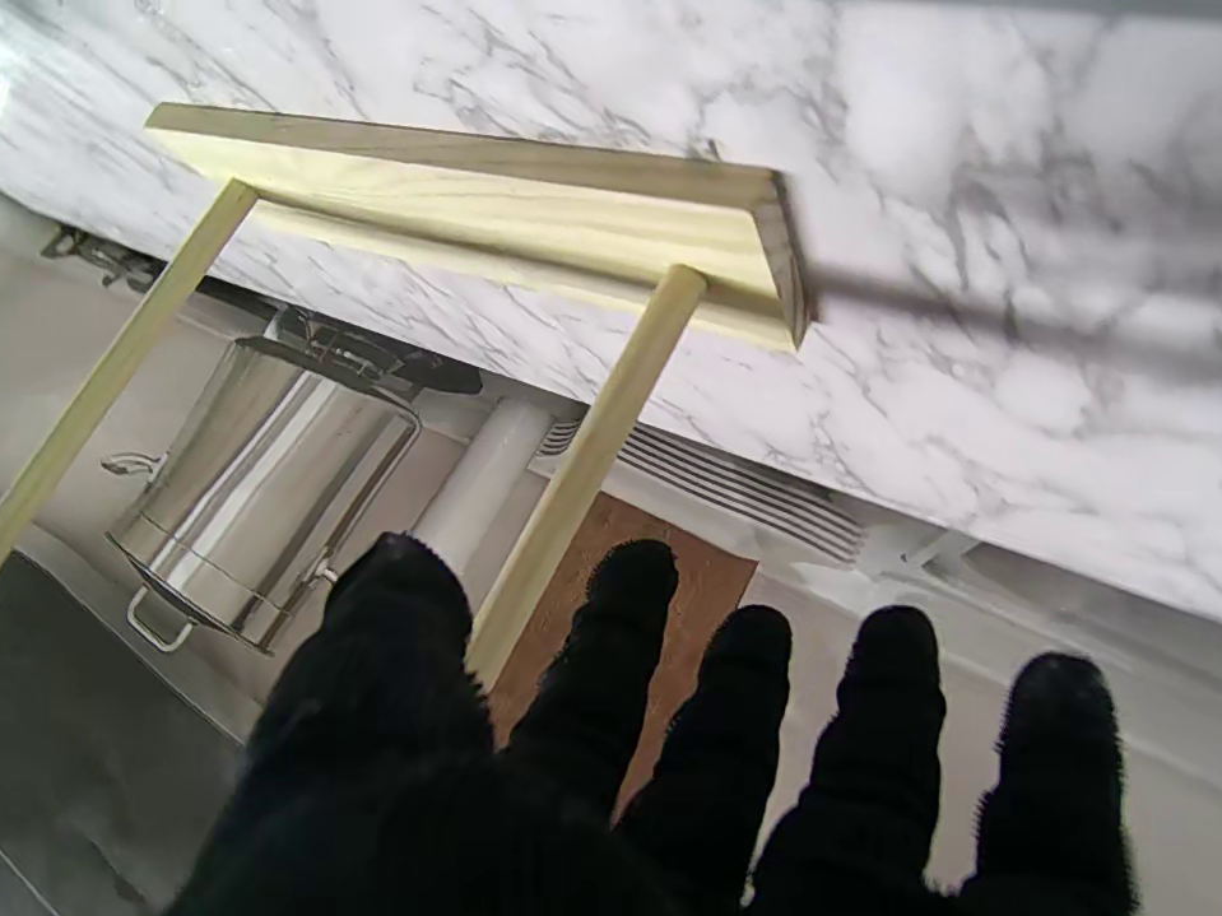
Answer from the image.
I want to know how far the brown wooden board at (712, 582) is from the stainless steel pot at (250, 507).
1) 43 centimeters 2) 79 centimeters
1)

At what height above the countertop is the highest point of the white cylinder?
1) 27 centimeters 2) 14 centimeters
2)

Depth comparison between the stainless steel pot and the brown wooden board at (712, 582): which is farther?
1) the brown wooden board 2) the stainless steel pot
2)

